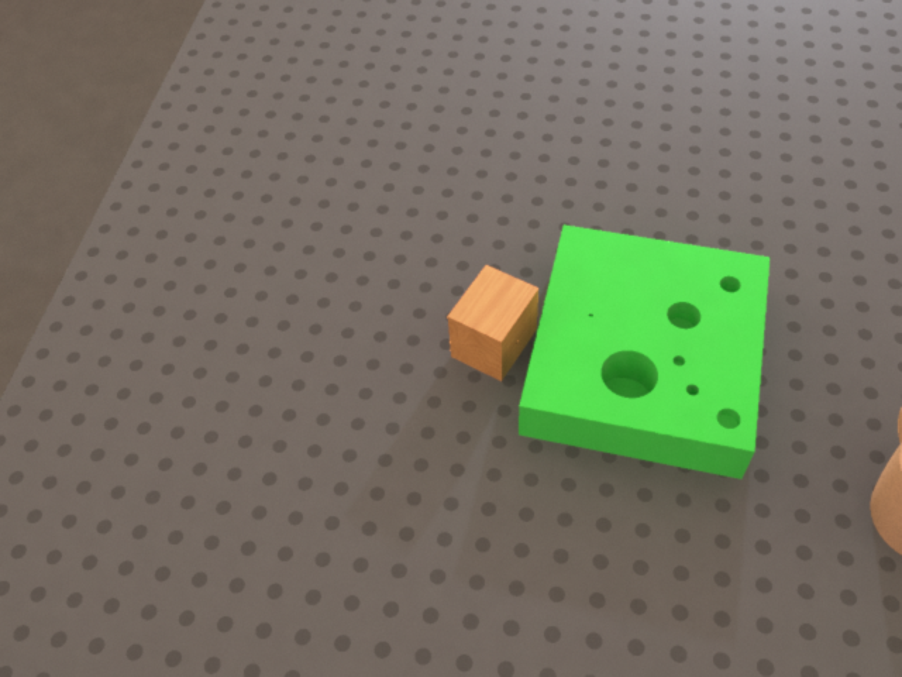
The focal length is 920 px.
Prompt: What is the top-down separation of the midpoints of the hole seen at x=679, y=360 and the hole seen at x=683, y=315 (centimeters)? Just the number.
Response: 4.7

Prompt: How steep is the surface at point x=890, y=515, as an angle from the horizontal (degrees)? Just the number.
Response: 87

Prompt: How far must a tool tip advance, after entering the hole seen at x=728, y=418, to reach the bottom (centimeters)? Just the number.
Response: 1.0

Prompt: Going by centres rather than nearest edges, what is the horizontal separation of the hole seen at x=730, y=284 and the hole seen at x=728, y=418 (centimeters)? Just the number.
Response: 13.4

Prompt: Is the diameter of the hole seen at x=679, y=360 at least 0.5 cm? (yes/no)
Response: Yes.

